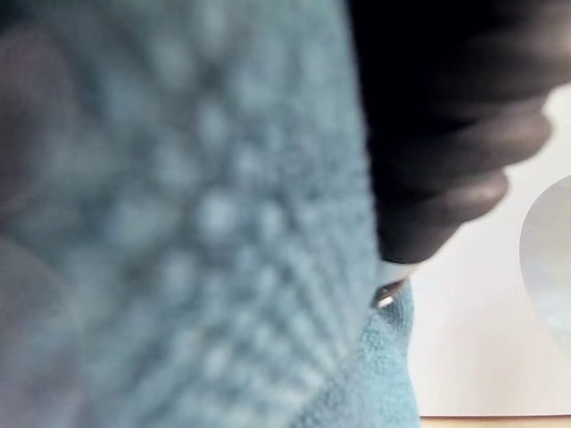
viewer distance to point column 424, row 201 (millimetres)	64
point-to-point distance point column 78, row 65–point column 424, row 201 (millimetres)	66
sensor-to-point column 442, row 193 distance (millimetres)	62
